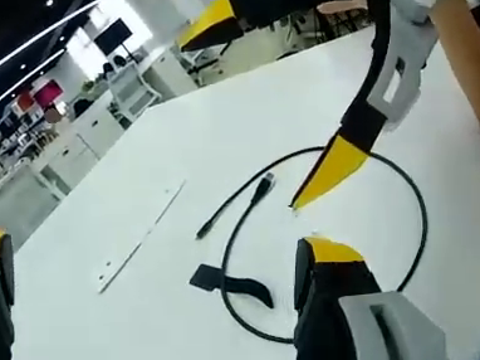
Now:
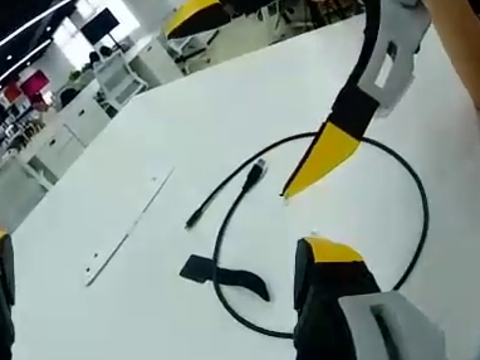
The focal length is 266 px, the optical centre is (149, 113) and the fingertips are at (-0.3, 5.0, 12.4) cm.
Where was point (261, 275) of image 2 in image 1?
[267, 283]
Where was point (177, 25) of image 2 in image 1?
[192, 38]
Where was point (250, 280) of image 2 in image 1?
[256, 288]
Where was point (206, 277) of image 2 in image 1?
[215, 285]
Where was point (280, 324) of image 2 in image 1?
[284, 329]
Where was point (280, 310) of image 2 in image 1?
[284, 316]
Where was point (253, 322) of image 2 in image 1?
[257, 329]
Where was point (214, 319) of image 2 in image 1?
[220, 325]
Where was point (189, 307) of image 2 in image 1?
[196, 314]
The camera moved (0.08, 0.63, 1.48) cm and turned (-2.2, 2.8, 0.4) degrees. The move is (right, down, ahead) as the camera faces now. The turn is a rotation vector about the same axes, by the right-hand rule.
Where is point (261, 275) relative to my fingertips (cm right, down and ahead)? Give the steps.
In image 1: (267, 283)
Lens distortion: too large to triangulate
Estimated depth ≈ 23.1 cm
Right of the camera ≈ 12.2 cm
Down from the camera ≈ 17.5 cm
From the fingertips = (right, down, depth) − fingertips = (12.2, 17.5, 23.1) − (-0.3, 5.0, 12.4) = (12.5, 12.5, 10.7) cm
Is that point where the fingertips would close? no
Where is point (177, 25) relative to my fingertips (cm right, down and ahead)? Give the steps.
In image 1: (192, 38)
Lens distortion: too large to triangulate
Estimated depth ≈ 17.5 cm
Right of the camera ≈ 1.9 cm
Down from the camera ≈ -6.0 cm
From the fingertips = (right, down, depth) − fingertips = (1.9, -6.0, 17.5) − (-0.3, 5.0, 12.4) = (2.2, -11.0, 5.1) cm
Is that point where the fingertips would close? no
